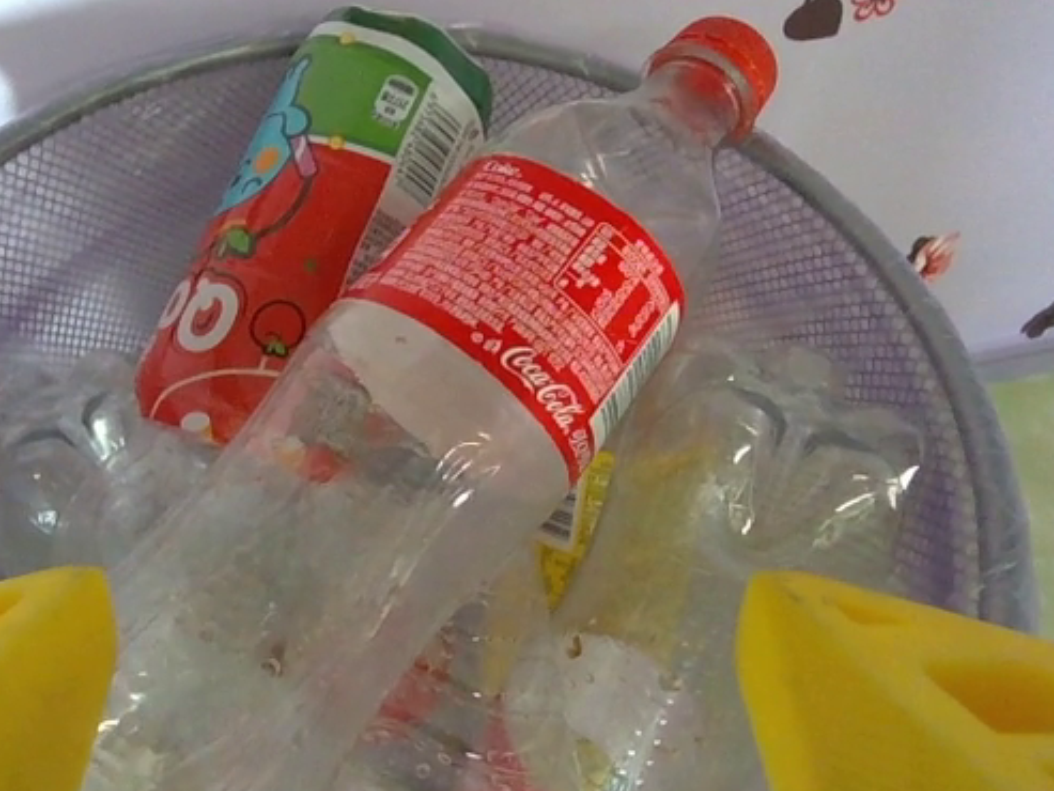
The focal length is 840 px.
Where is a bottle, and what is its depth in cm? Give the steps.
Position in the image: (441, 409)
Edges: (314, 331), (545, 518)
Size in pixels = √((545 − 314)² + (518 − 331)²) = 297 px
Real size ≈ 5.7 cm
Depth = focal length × real size ÷ size in pixels = 840 × 5.7 ÷ 297 = 16.1 cm
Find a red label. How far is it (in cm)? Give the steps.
Position in the image: (527, 270)
Edges: (431, 208), (642, 383)
Size in pixels = √((642 − 431)² + (383 − 208)²) = 274 px
Real size ≈ 5.6 cm
Depth = focal length × real size ÷ size in pixels = 840 × 5.6 ÷ 274 = 17.2 cm
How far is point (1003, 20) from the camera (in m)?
0.34
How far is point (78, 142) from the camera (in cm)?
24.8
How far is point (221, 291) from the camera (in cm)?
19.8
